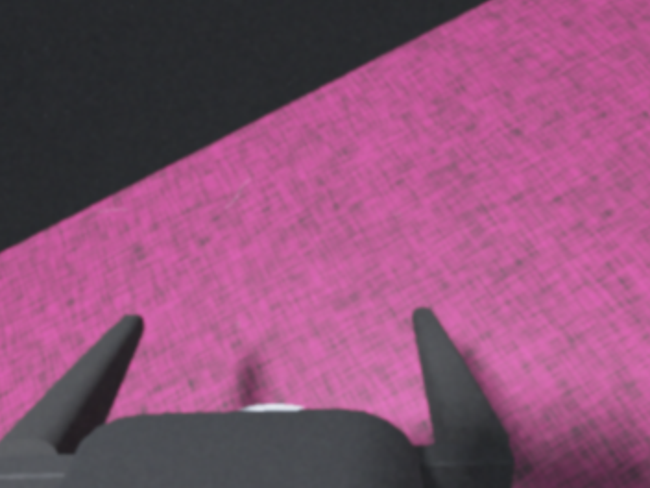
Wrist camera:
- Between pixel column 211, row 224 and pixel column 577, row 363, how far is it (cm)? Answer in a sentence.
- The Euclidean distance from pixel column 577, row 363 to pixel column 211, row 224 measures 19.0 cm.
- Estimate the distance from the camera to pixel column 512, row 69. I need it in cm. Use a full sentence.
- The distance between the camera and pixel column 512, row 69 comes out to 34.8 cm.
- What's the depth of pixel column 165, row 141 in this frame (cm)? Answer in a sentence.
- Along the camera's viewing axis, pixel column 165, row 141 is 140.0 cm out.
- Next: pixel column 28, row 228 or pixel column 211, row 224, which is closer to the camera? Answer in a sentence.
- In the depth comparison of pixel column 28, row 228 and pixel column 211, row 224, the closer one is pixel column 211, row 224.
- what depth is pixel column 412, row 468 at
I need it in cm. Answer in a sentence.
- Seen from the camera, pixel column 412, row 468 lies at a depth of 11.1 cm.
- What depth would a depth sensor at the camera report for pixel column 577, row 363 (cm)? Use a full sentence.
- The distance between the camera and pixel column 577, row 363 comes out to 27.1 cm.
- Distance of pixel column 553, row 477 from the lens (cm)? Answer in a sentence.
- Pixel column 553, row 477 lies at roughly 25.3 cm from the camera.
